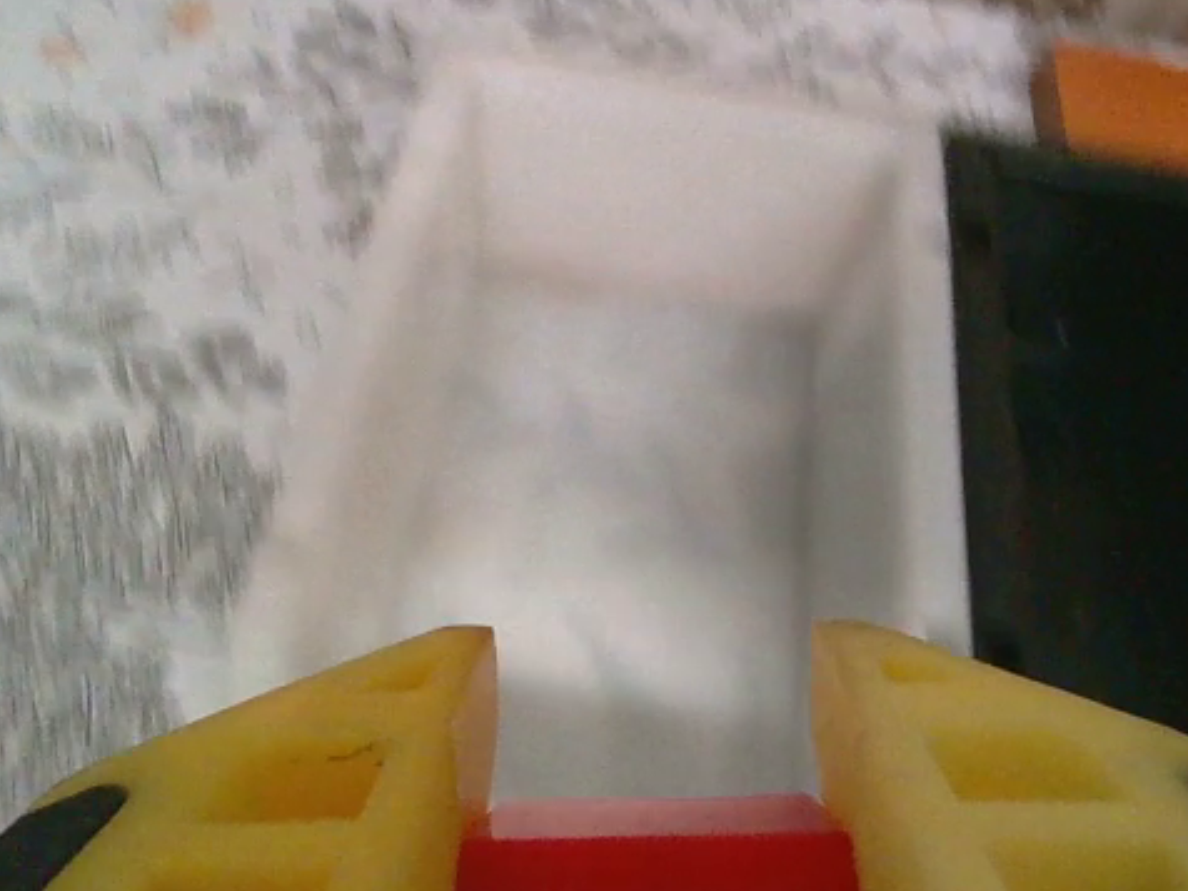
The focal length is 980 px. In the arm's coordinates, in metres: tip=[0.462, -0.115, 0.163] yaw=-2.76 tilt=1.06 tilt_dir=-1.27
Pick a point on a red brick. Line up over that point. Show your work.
Red brick: pixel (660, 862)
Going straight down, the gripper lands at: (565, 841)
Offset right in the image ~ -0.003 m
Offset up in the image ~ -0.017 m
Image right, in the arm's axes = (cos(yaw), sin(yaw)) = (cos(-2.76), sin(-2.76)) = (-0.928, -0.372)
Image up, in the arm's axes = (-sin(yaw), cos(yaw)) = (0.372, -0.928)
Move = offset right * image right + offset up * image up = -0.003 * (-0.928, -0.372) + (-0.017) * (0.372, -0.928) = (-0.004, 0.017) m
Target = tip + move = (0.462, -0.115) + (-0.004, 0.017) = (0.458, -0.098) m
Distance to move = sqrt((-0.004)**2 + 0.017**2) = 0.017 m
Already lined up (within 0.02 m)? 0.017 < 0.02, so yes
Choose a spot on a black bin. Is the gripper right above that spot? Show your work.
Black bin: pixel (1181, 467)
Going straight down, the gripper lands at: (565, 841)
Offset right in the image ~ 0.170 m
Offset up in the image ~ 0.094 m
Image right, in the arm's axes = (cos(yaw), sin(yaw)) = (cos(-2.76), sin(-2.76)) = (-0.928, -0.372)
Image up, in the arm's axes = (-sin(yaw), cos(yaw)) = (0.372, -0.928)
Move = offset right * image right + offset up * image up = 0.170 * (-0.928, -0.372) + 0.094 * (0.372, -0.928) = (-0.123, -0.150) m
Target = tip + move = (0.462, -0.115) + (-0.123, -0.150) = (0.339, -0.265) m
Distance to move = sqrt((-0.123)**2 + (-0.150)**2) = 0.194 m
Lined up (within 0.02 m)? 0.194 >= 0.02, so no
